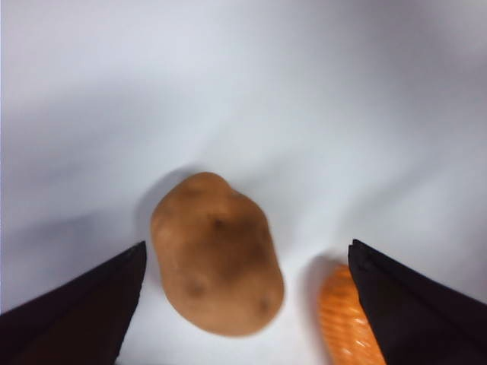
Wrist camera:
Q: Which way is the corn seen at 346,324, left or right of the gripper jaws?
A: Right, no doubt.
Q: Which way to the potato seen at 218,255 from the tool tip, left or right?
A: Easy: left.
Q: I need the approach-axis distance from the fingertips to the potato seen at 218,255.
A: 2.9 cm.
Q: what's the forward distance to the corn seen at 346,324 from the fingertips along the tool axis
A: 3.9 cm ahead.
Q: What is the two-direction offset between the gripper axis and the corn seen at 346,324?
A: Shift 5.4 cm to the right and 7.0 cm down.
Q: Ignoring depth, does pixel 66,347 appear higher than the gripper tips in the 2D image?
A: No.
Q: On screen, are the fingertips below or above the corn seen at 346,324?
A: The fingertips appear above the corn seen at 346,324 in the camera image.
